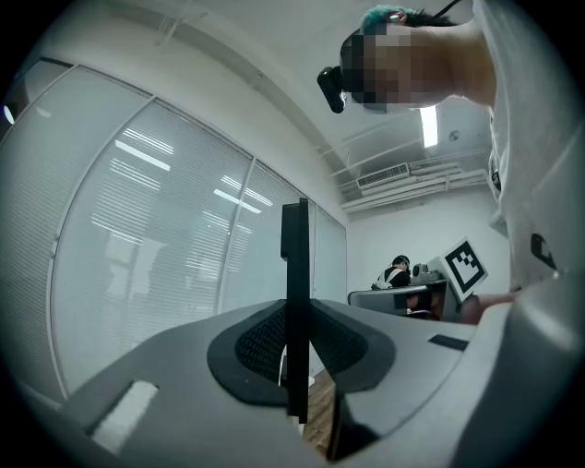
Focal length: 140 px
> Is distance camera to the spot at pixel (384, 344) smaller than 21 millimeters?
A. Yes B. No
B. No
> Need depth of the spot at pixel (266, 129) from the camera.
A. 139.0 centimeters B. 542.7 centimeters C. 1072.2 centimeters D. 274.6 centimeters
A. 139.0 centimeters
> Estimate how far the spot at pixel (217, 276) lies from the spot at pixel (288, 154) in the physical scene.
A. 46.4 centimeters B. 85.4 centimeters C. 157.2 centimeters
C. 157.2 centimeters
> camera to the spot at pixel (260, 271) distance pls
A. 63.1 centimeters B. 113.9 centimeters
B. 113.9 centimeters
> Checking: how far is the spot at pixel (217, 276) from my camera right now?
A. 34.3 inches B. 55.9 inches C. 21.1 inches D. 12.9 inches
A. 34.3 inches
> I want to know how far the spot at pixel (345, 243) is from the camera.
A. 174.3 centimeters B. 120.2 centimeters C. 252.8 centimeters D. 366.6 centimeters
C. 252.8 centimeters
